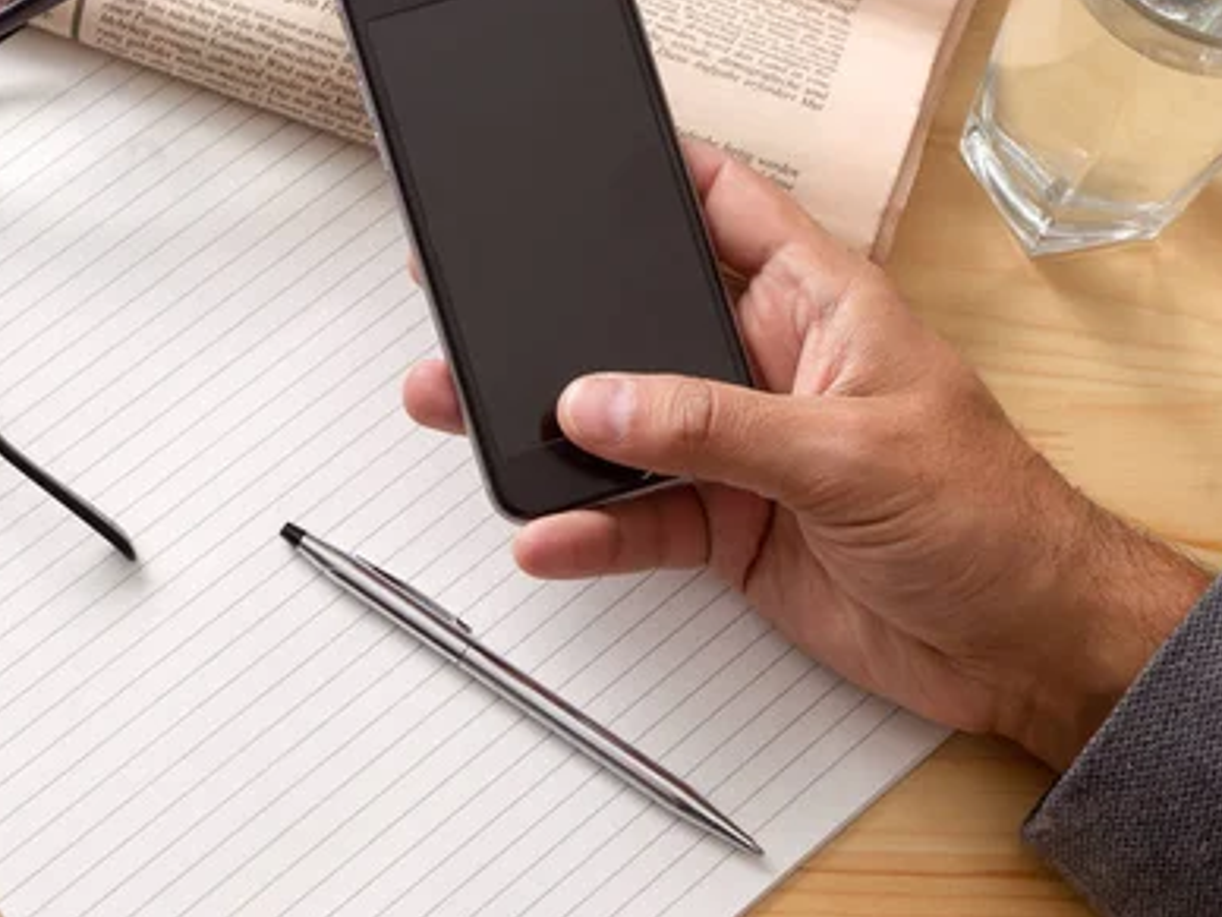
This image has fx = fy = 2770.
Tell me how wide the pen clip at (414, 594) is. I need it in m. 0.003 m
Estimate depth: the pen clip at (414, 594). I need it in m. 0.638 m
Depth reading at the silver pen at (511, 685) in m? 0.633 m
longest dimension the silver pen at (511, 685)
I need it in m. 0.132 m
how far away is the smartphone at (540, 184) from the camera in this shot
I need it in m. 0.629 m
For a two-finger grasp, how wide is the silver pen at (511, 685) in m? 0.006 m
